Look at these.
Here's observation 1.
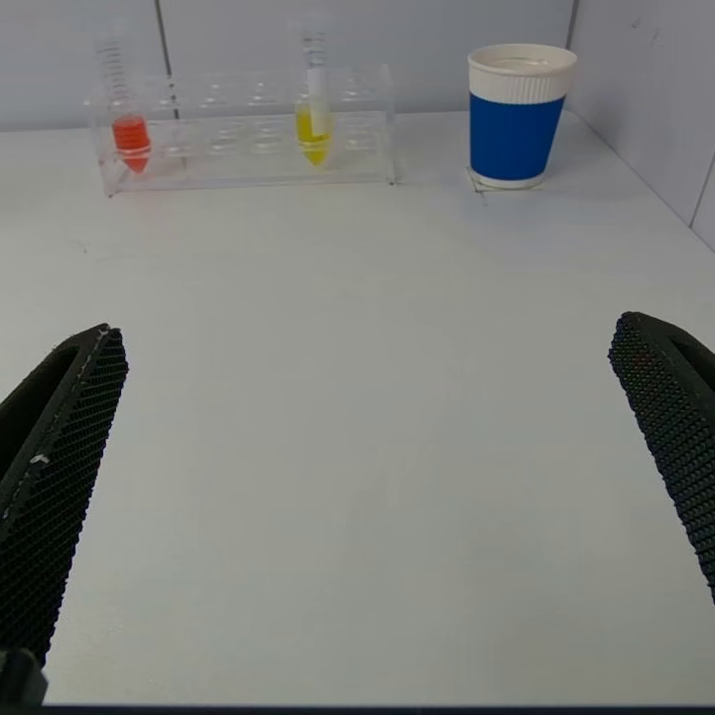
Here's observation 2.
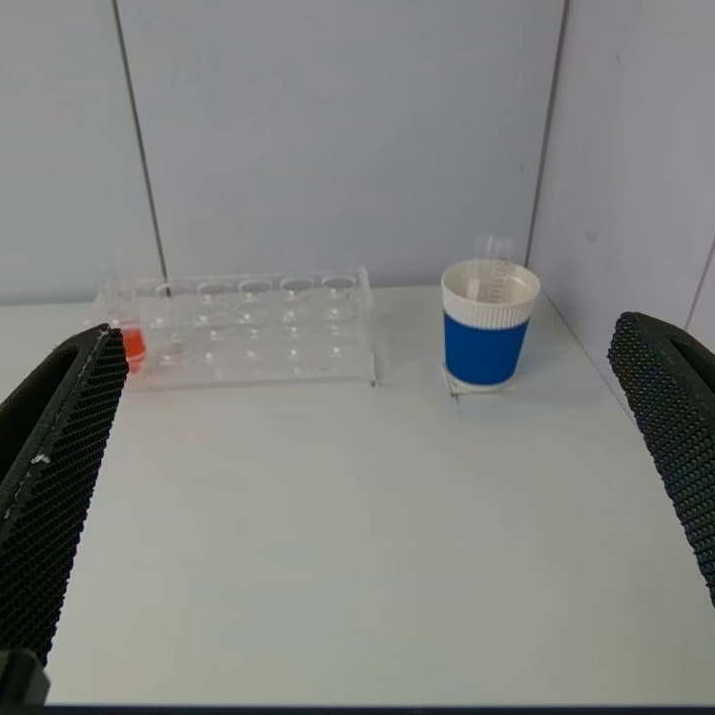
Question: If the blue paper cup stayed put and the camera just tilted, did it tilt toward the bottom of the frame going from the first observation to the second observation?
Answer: No.

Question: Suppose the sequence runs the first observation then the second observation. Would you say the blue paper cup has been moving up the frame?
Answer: No.

